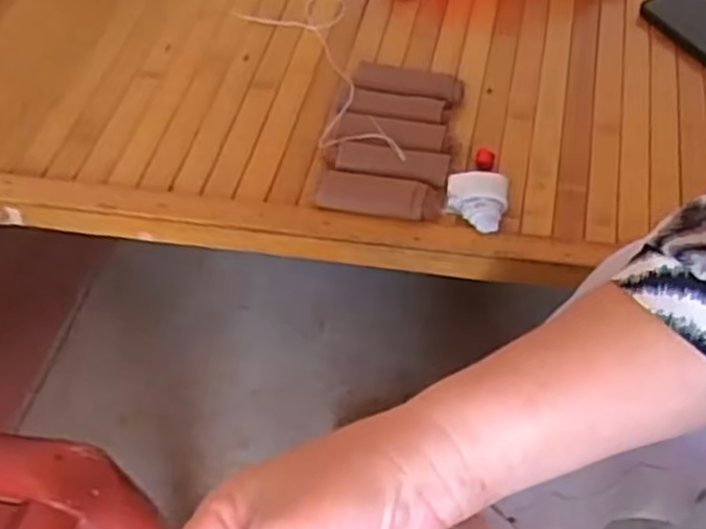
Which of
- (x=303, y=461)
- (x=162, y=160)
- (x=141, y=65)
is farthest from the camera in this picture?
(x=141, y=65)

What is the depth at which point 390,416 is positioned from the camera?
307 mm

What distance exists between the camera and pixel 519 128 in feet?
2.261

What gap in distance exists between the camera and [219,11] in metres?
0.800

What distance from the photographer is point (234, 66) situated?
0.759 m

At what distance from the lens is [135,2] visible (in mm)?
814

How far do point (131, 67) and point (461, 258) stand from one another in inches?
14.20

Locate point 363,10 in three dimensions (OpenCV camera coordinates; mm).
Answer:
(16, -251, 795)

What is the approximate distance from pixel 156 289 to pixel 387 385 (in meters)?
0.289

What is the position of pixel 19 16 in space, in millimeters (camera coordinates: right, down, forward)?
(-301, -230, 805)

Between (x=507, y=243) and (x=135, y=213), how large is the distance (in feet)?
0.960

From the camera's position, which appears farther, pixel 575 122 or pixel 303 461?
pixel 575 122

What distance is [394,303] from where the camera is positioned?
36.43 inches

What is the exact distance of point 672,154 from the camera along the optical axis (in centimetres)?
65.9

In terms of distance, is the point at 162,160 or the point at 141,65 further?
the point at 141,65

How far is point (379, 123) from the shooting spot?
665mm

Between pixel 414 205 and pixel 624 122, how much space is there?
22.2 cm

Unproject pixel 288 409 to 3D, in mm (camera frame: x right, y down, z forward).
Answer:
(-65, 160, 878)

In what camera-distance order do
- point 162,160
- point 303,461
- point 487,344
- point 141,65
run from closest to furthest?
1. point 303,461
2. point 162,160
3. point 141,65
4. point 487,344

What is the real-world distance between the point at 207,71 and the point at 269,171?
15.3 centimetres

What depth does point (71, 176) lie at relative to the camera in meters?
0.680

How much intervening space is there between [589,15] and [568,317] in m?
0.565

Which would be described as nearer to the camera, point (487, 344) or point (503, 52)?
point (503, 52)
